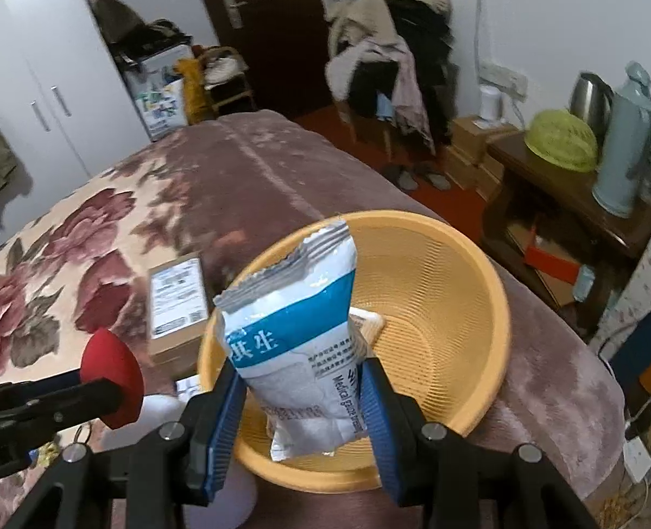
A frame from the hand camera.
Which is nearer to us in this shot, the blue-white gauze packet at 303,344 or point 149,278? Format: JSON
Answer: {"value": "blue-white gauze packet at 303,344"}
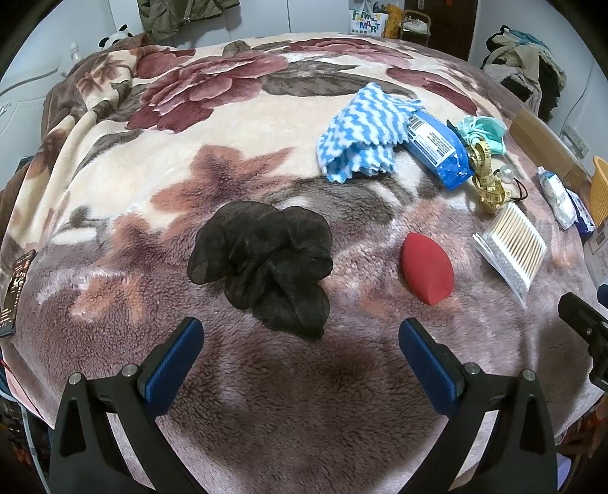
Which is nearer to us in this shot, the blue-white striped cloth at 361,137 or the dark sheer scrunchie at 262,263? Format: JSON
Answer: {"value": "dark sheer scrunchie"}
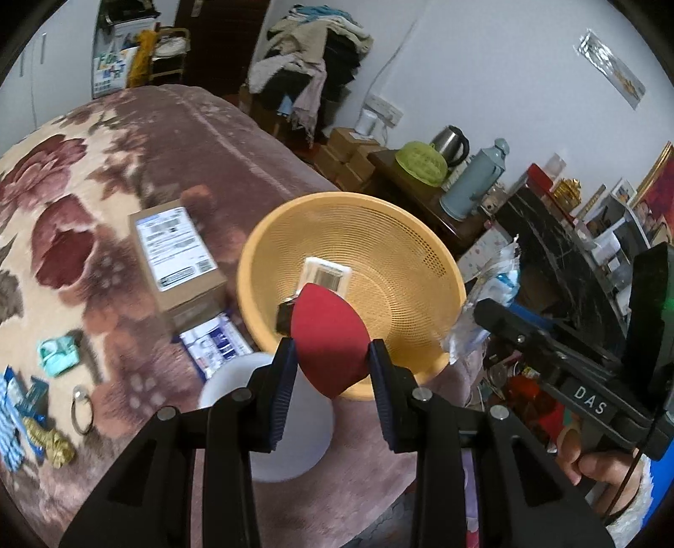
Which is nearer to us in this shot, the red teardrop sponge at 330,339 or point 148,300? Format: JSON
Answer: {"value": "red teardrop sponge at 330,339"}
